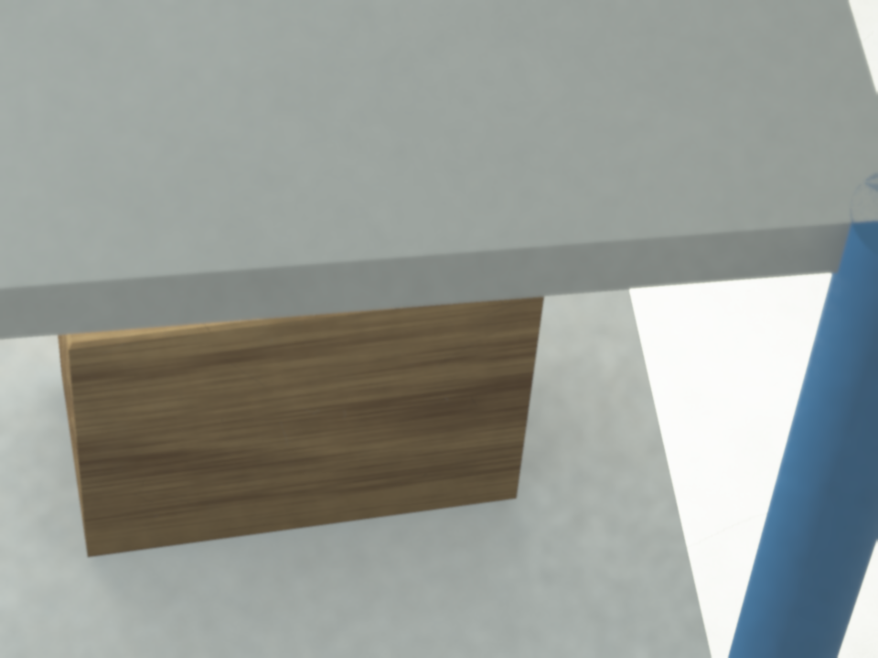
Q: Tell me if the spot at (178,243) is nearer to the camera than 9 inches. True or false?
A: false
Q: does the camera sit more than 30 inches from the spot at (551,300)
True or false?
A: false
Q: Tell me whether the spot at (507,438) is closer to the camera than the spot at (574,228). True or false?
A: false
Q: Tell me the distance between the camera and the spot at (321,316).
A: The distance between the lens and the spot at (321,316) is 20.5 inches.
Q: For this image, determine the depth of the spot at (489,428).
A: From the look of it, the spot at (489,428) is 22.1 inches from the camera.
